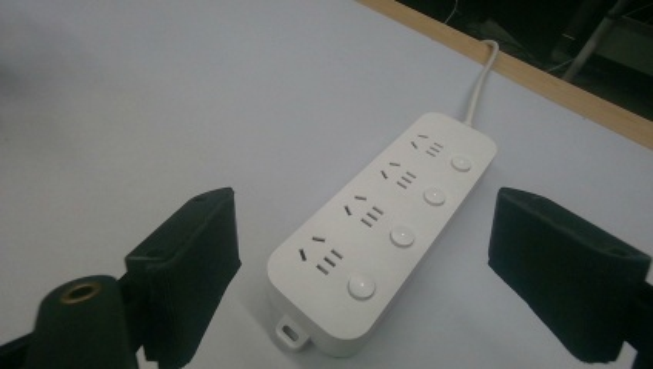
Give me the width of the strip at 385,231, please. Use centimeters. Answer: 6.5 cm
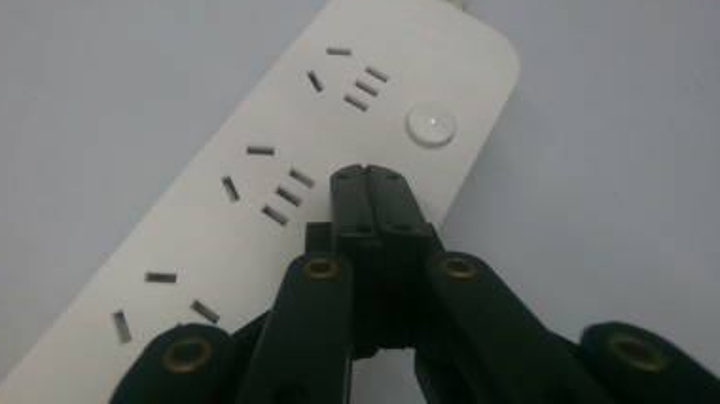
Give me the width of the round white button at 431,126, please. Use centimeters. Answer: 1.4 cm
